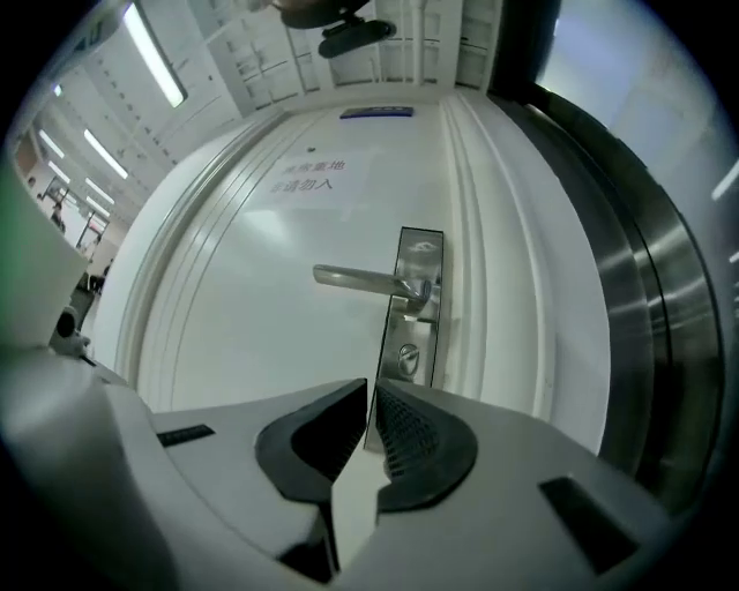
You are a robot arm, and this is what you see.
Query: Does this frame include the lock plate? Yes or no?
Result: yes
